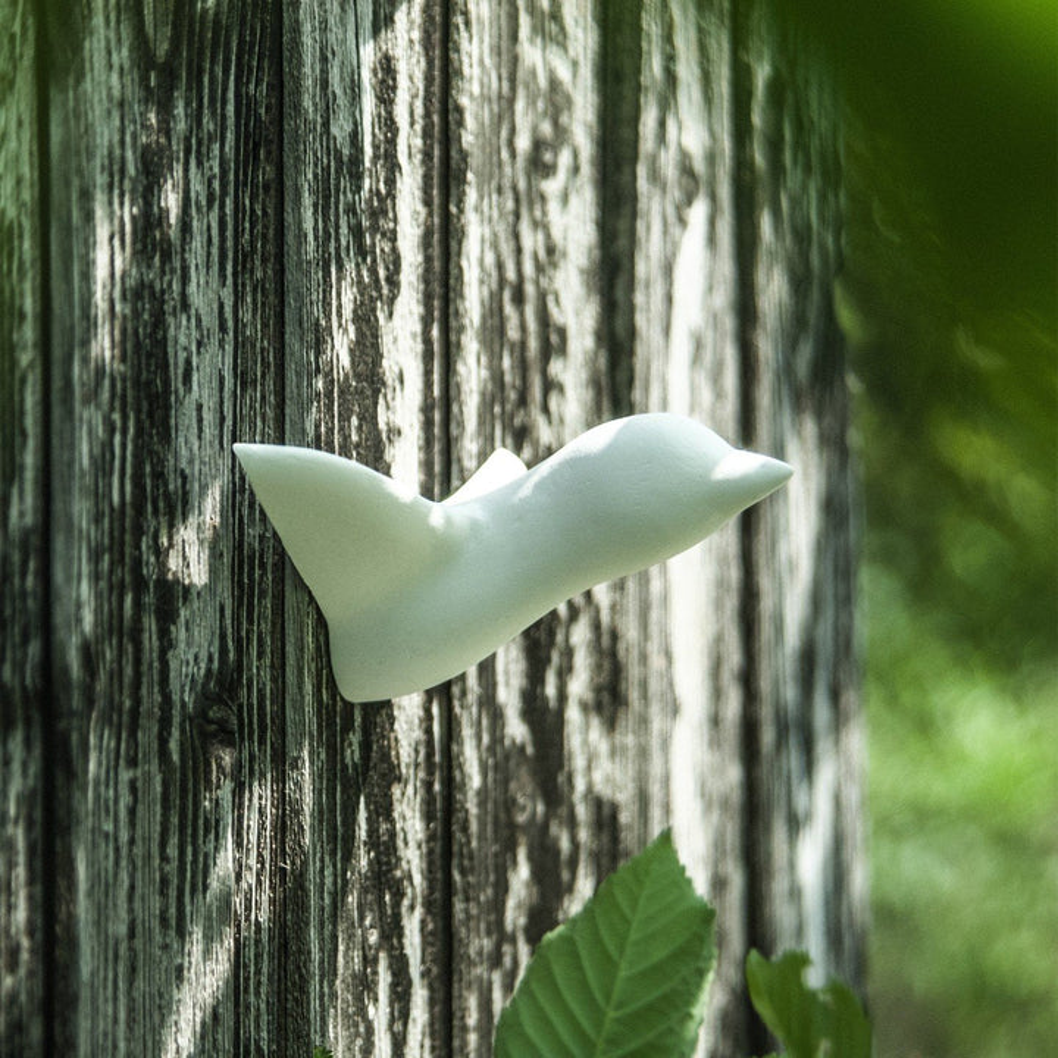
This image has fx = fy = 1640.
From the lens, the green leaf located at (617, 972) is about sixteen inches away.
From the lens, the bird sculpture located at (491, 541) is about seventeen inches away.
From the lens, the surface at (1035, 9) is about nine inches away.
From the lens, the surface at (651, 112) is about twenty-one inches away.
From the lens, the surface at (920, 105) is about nine inches away.
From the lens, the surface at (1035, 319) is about nine inches away.
